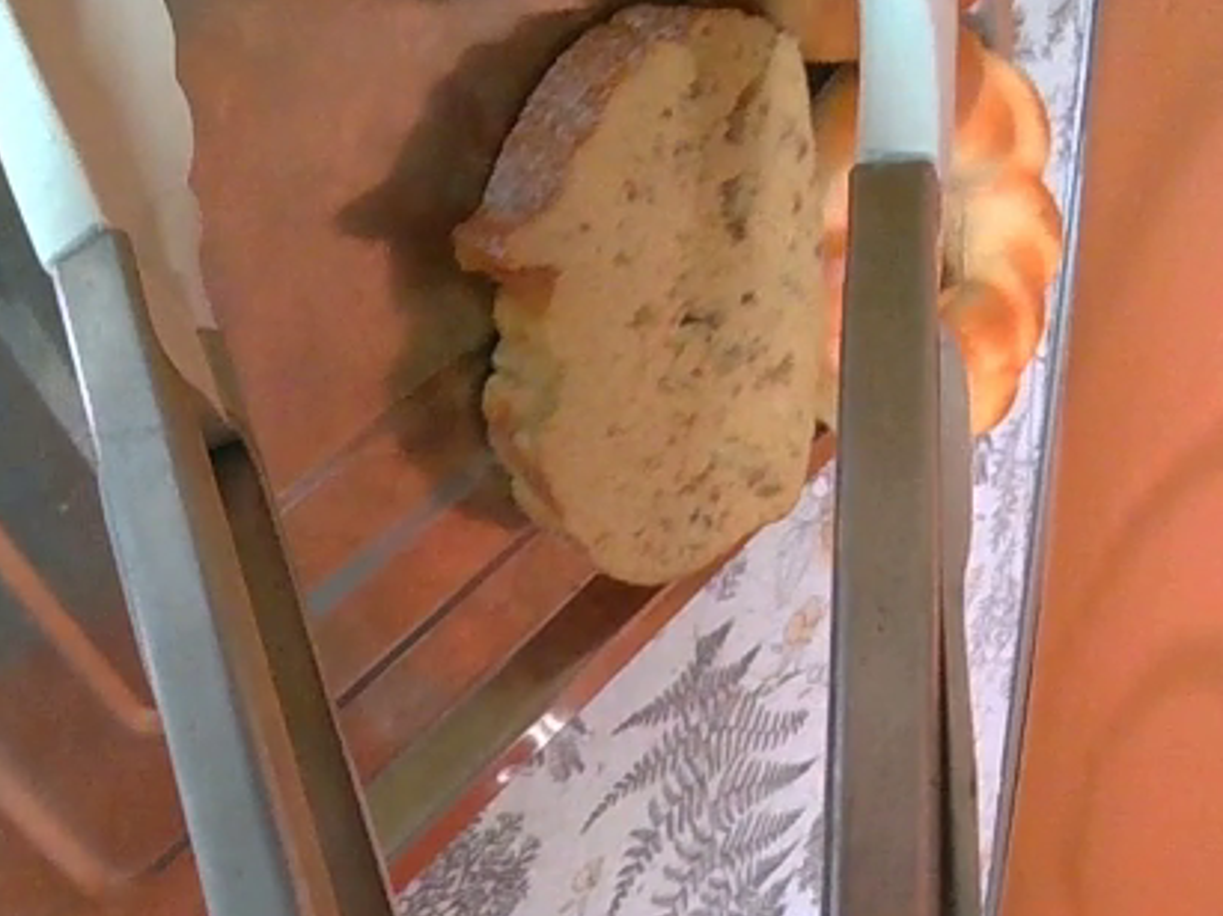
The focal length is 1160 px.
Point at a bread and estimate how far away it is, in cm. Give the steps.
Location: (644, 230)
Edges: (624, 14), (657, 581)
Apparent span = √((657 - 624)² + (581 - 14)²) = 568 px
Real span ≈ 11.3 cm
Distance = focal length · real span / apparent span = 1160 · 11.3 / 568 = 23.1 cm
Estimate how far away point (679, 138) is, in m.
0.213
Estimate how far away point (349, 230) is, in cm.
19.9
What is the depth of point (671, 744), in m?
0.322
